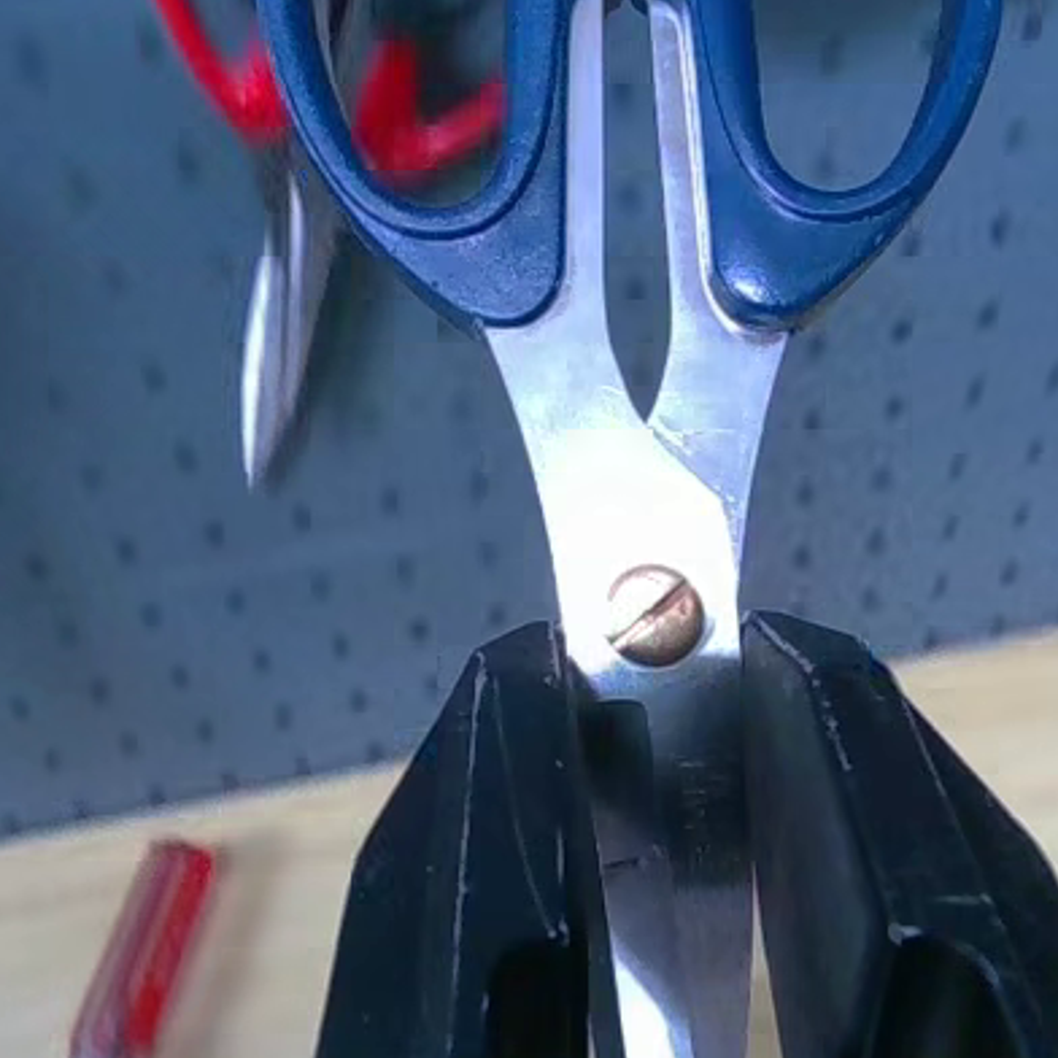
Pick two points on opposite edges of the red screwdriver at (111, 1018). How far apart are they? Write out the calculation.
Physical span ≈ 2.2 cm
Edges: (82, 1007), (160, 1038)
Apparent span = √((160 - 82)² + (1038 - 1007)²) = 84 px
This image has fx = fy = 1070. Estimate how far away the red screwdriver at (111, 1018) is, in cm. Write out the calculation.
Depth = focal length × physical span / apparent span = 1070 × 2.2 / 84 = 28.0 cm
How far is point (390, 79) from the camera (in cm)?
21.7
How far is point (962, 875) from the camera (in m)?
0.068
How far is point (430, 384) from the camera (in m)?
0.275
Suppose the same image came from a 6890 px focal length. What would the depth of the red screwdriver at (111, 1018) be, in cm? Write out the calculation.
Depth = focal length × physical span / apparent span = 6890 × 2.2 / 84 = 180.5 cm
